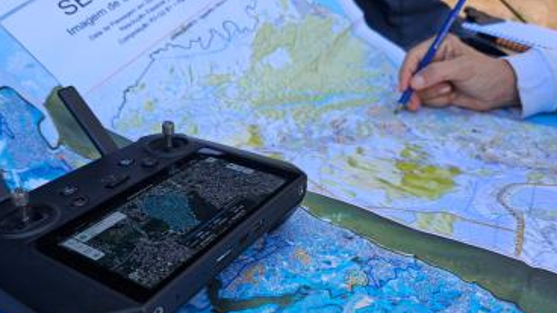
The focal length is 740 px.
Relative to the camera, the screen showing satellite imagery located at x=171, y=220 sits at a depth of 0.391 m.
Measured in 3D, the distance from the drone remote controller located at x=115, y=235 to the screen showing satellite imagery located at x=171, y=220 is 0.031 m.
